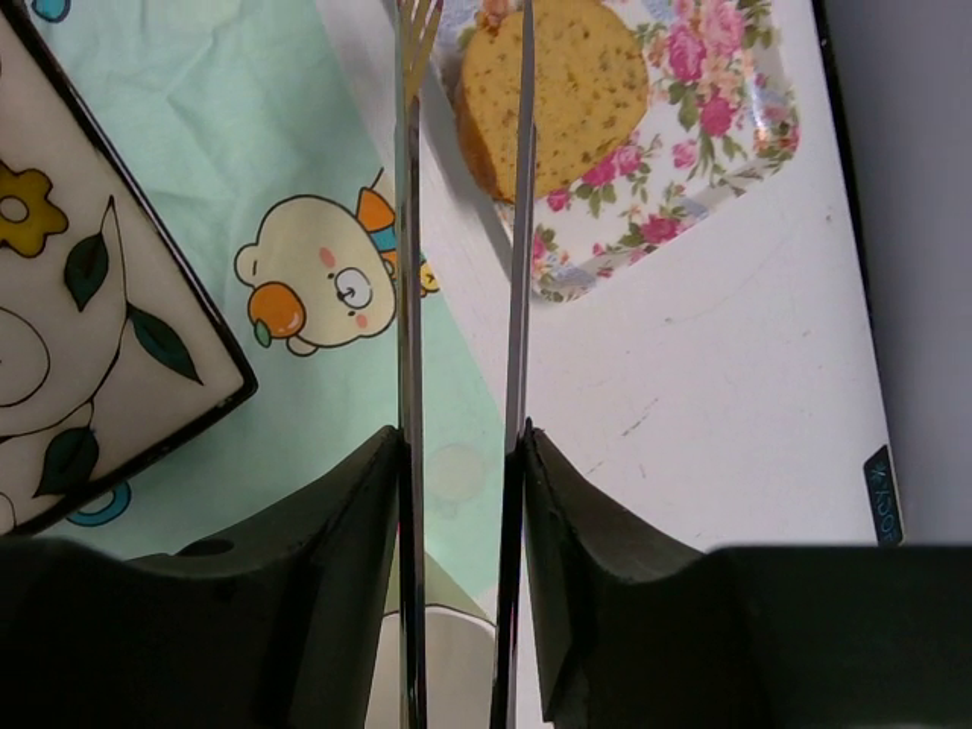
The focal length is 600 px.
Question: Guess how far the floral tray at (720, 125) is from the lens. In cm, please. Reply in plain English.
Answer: Approximately 35.3 cm.

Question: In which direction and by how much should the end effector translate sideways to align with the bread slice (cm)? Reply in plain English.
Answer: 5.6 cm right, more or less.

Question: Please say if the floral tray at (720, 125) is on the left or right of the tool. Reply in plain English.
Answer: Going by the photo, right.

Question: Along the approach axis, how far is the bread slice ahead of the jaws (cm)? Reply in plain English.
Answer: 20.7 cm in the pointing direction.

